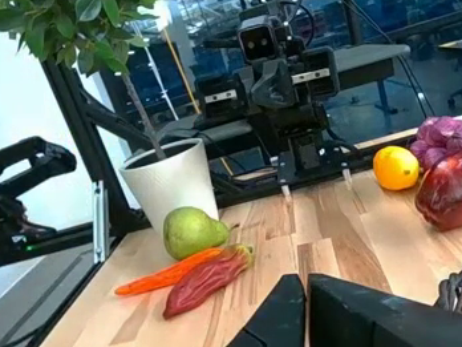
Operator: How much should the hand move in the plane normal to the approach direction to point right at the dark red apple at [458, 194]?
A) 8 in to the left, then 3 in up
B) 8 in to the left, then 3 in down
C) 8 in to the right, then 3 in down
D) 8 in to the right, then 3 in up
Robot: C)
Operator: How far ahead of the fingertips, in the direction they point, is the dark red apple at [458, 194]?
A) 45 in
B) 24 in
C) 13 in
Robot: C)
